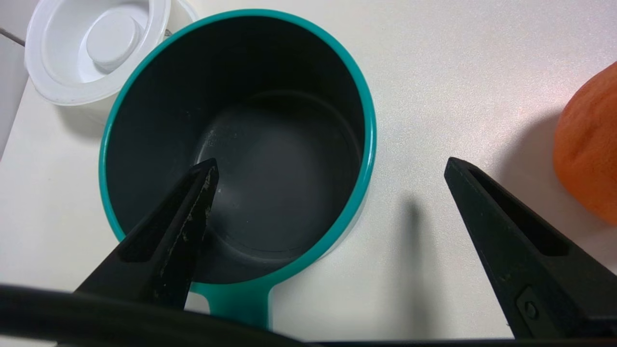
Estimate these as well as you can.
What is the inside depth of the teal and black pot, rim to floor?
0.062 metres
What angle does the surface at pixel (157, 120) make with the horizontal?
88°
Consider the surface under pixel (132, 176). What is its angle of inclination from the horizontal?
85°
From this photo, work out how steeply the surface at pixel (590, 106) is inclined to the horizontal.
85°
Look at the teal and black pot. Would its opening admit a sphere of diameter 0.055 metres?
yep
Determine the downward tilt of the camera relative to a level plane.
73°
